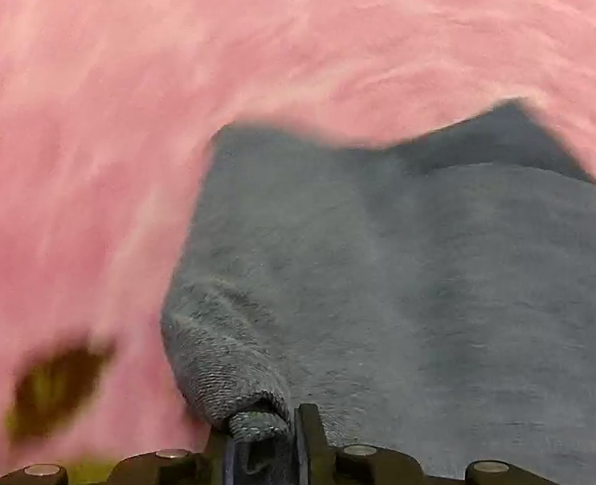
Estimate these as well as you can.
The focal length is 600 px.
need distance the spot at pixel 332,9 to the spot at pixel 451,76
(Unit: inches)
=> 5.6 inches
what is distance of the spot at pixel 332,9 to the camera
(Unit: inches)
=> 21.6 inches
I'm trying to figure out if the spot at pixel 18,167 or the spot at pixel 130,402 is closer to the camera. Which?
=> The spot at pixel 130,402
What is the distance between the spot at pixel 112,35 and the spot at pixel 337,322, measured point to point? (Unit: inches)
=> 14.7 inches
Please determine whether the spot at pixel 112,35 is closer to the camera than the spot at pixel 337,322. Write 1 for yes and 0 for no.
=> 0
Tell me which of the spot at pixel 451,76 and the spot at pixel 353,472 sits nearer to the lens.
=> The spot at pixel 353,472
